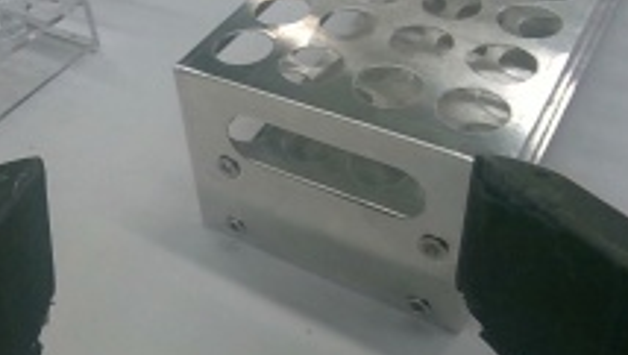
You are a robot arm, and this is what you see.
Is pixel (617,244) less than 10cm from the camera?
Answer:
yep
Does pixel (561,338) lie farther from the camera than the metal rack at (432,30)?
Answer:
nope
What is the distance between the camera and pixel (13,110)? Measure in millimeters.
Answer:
Its depth is about 296mm.
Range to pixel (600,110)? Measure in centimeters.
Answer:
Looks like 29.3cm.
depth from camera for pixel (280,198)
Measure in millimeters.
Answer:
Roughly 211mm from the viewpoint.
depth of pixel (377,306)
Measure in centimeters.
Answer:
I'd estimate 22.0cm.
